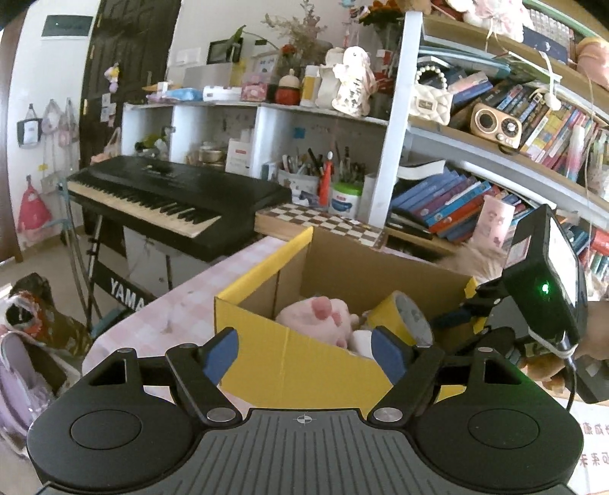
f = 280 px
depth separation the spot at (264, 299) to the spot at (109, 276)	69.0 centimeters.
the spot at (181, 53) camera distance	102.2 centimeters.
camera proximity the spot at (332, 357) vs the spot at (453, 181)	The spot at (332, 357).
sensor-to-spot at (452, 365) distance	8.2 centimeters.
camera depth of the spot at (379, 176)	63.9 centimeters.
Euclidean the spot at (453, 181)–the spot at (109, 276)	128.4 centimeters.
